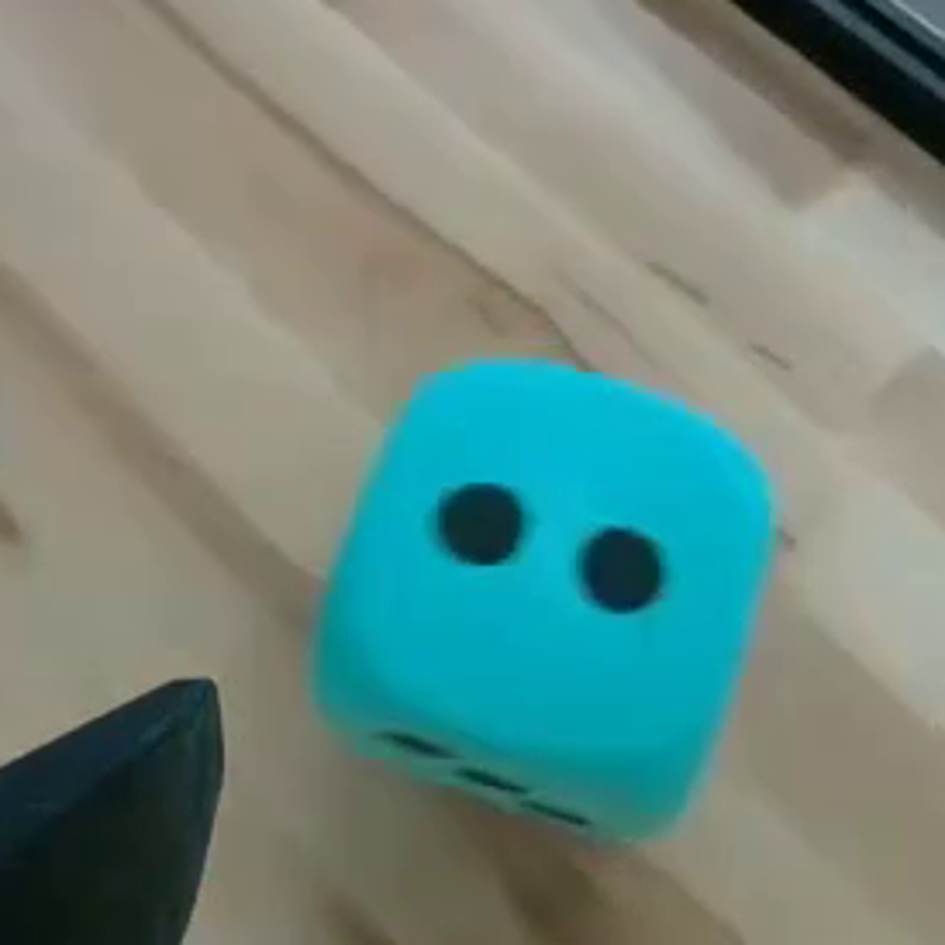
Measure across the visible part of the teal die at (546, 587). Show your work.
True size: about 7.9 cm
Endpoints: (351, 517), (744, 659)
Size in the image = sqrt((744 - 351)^2 + (659 - 517)^2) = 418 px
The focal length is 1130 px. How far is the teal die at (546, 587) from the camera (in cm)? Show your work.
Distance from the camera = focal length * true size / size in the image = 1130 * 7.9 / 418 = 21.4 cm
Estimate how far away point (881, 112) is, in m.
0.350
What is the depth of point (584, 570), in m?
0.214
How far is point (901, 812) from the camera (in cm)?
27.8
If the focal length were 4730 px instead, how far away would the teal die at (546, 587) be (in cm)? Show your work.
Distance from the camera = focal length * true size / size in the image = 4730 * 7.9 / 418 = 89.4 cm
